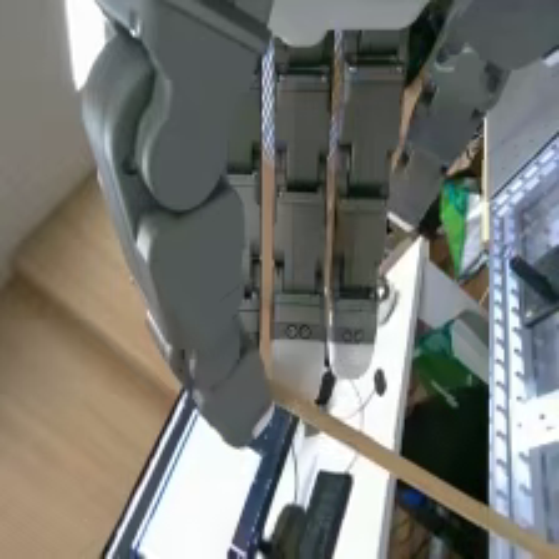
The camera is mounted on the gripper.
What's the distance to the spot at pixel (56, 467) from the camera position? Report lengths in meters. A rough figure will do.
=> It's roughly 2.12 m from the lens.
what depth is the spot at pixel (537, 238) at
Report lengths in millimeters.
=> About 458 mm from the camera.
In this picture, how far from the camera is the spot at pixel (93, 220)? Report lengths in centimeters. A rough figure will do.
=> It's roughly 269 cm from the lens.
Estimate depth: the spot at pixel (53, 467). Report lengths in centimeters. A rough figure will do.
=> Its depth is about 212 cm.
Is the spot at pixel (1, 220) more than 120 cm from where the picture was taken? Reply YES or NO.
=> YES
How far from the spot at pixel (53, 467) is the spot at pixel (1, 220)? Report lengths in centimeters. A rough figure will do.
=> Roughly 124 cm.
